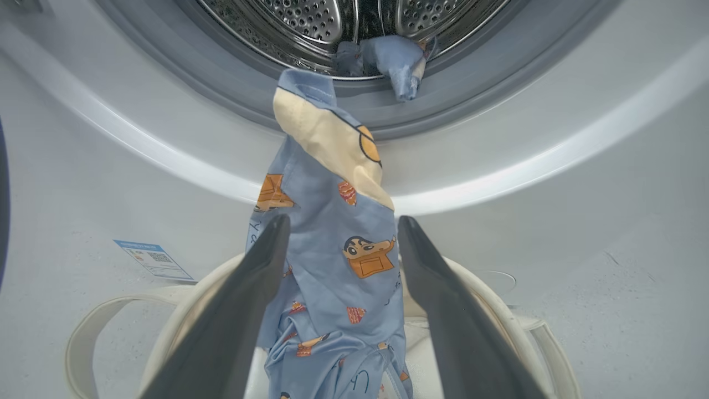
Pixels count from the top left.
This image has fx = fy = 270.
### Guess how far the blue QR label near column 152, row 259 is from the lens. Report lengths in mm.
376mm from the camera.

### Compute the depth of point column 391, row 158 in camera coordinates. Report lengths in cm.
It's 23.6cm away.

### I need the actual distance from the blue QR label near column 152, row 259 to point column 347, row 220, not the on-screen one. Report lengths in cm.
My estimate is 33.1cm.

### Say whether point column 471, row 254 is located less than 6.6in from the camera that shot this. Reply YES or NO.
NO

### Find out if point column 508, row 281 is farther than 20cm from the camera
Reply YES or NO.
YES

